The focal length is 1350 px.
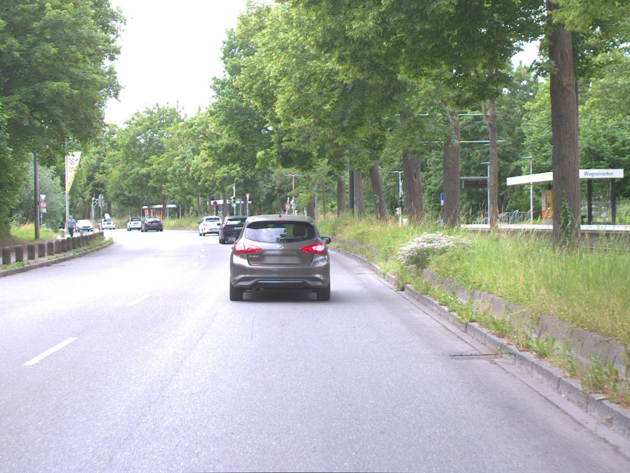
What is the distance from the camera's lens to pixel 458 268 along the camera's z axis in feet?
79.0

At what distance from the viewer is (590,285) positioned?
47.7 feet

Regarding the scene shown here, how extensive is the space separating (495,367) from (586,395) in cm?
305

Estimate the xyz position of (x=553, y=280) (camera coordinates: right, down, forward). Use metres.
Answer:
(2.64, 0.48, 14.98)

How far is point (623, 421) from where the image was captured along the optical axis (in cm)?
961

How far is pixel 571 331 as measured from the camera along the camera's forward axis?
1383cm

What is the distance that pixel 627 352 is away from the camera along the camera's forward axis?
11.4 metres

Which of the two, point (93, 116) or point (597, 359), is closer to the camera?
point (597, 359)

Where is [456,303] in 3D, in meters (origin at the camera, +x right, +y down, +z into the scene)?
(2.15, 1.01, 20.59)

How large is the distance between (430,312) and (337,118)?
1974 cm

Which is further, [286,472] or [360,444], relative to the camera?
[360,444]

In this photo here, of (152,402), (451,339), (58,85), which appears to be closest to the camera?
(152,402)

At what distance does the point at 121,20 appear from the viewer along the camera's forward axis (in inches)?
2441

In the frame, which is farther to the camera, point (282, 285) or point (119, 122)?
point (119, 122)

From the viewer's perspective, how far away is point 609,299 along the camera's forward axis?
13088mm

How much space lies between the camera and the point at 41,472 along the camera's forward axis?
805 centimetres

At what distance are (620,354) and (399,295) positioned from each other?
47.6 feet

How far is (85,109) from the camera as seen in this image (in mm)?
56362

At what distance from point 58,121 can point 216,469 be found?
5372 centimetres

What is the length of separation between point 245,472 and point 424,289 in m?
16.9

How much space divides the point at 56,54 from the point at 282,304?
104 ft

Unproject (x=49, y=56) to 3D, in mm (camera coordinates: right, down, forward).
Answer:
(-10312, -6957, 52209)

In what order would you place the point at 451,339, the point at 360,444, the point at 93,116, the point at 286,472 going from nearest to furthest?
1. the point at 286,472
2. the point at 360,444
3. the point at 451,339
4. the point at 93,116
